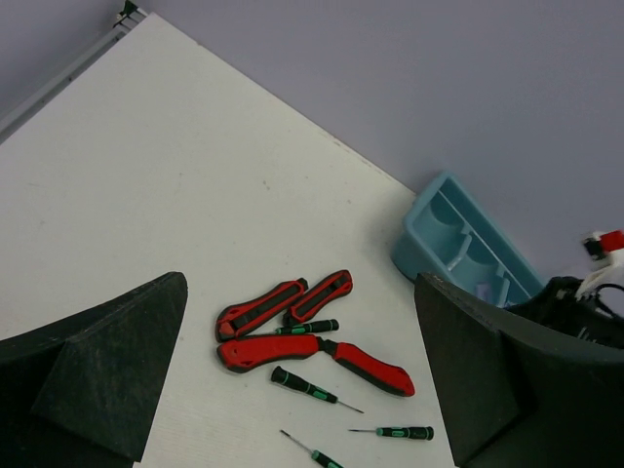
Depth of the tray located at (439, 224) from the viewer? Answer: Close to 86.4 cm.
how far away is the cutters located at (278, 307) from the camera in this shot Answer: Approximately 49.7 cm.
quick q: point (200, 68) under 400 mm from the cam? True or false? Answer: False.
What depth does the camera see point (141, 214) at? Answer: 46.9 cm, roughly.
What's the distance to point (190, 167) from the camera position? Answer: About 54.9 cm.
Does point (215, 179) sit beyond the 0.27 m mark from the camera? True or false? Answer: True.
